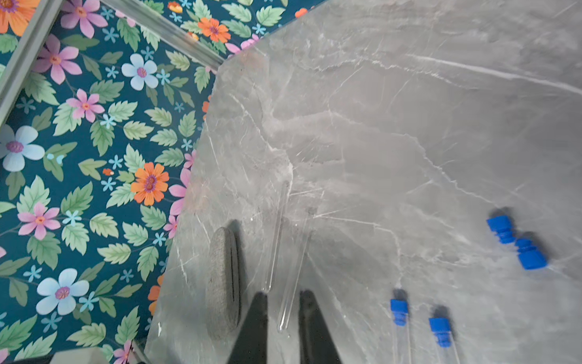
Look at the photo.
Could you work out the distance between the surface at (396, 14) and the surface at (514, 305)?
=> Close to 34.8 cm.
Work out how far the surface at (396, 14) is from the camera's viewpoint.
=> Its depth is about 37.2 cm.
Which is closer: the surface at (468, 46), the surface at (275, 23)?
=> That's the surface at (468, 46).
Identify whichever of the surface at (282, 264) and the surface at (10, 194) lies farther from the camera.
=> That's the surface at (10, 194).
How far into the scene is the surface at (514, 305), counting from the camera?
=> That's 23.1 cm.
Compute the norm of the vector from the surface at (338, 302) to the surface at (282, 264).
=> Estimated: 10.1 cm.
Measure how far the surface at (275, 23) and the surface at (468, 46) are from each other.
=> Just about 44.2 cm.
